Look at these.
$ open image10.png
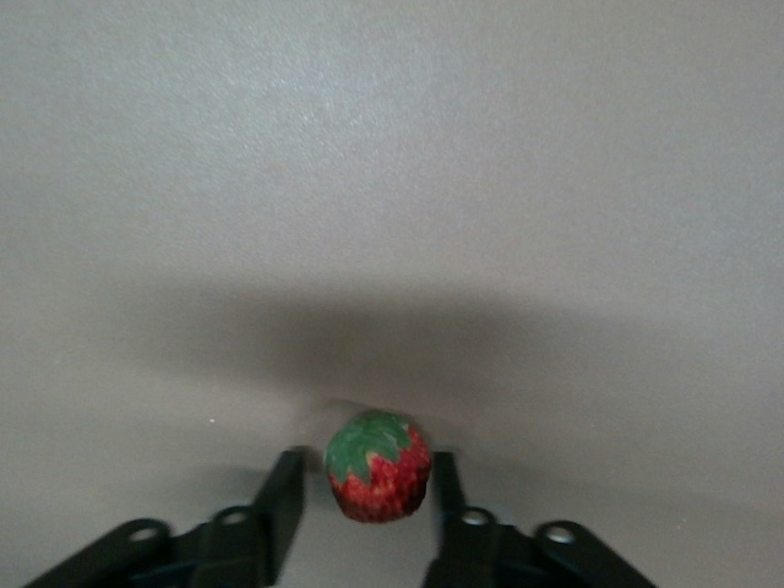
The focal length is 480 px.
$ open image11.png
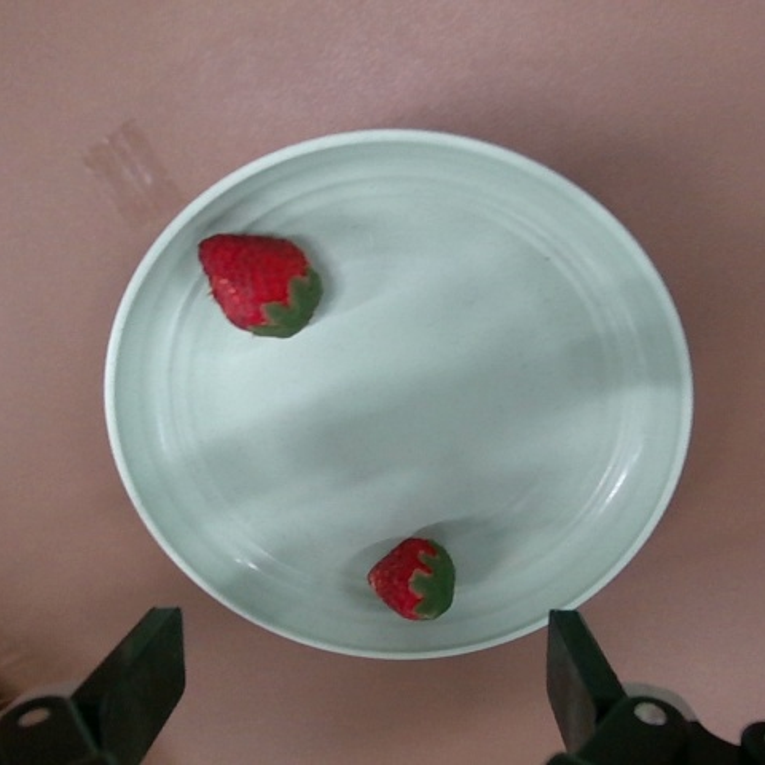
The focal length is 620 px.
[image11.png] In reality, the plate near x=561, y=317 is 19 centimeters wide.
